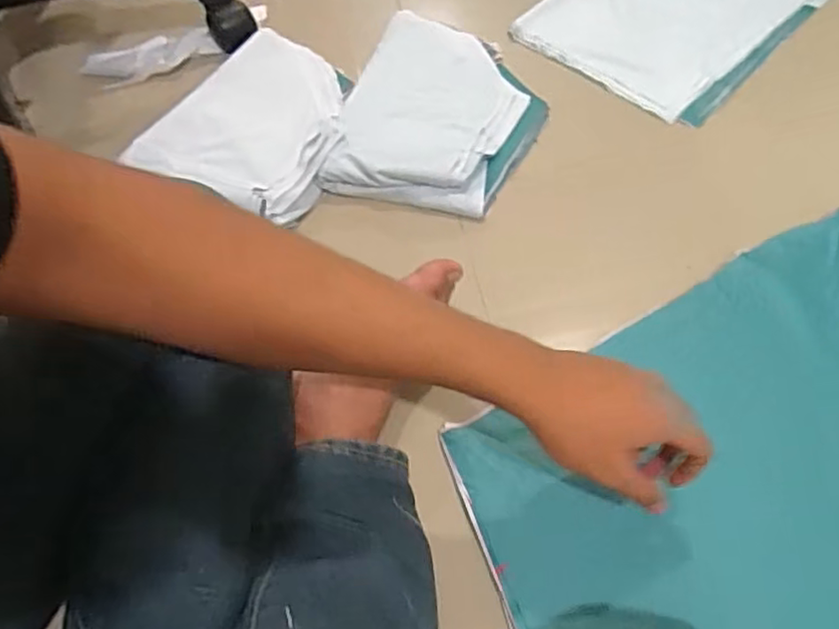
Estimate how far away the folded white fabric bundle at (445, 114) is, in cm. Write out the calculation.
Edges: (474, 36), (406, 206)
Physical size ≈ 21.7 cm
Apparent size = √((474 − 406)² + (206 − 36)²) = 183 px
Focal length ≈ 630 px
Depth = focal length × physical size / apparent size = 630 × 21.7 / 183 = 74.7 cm
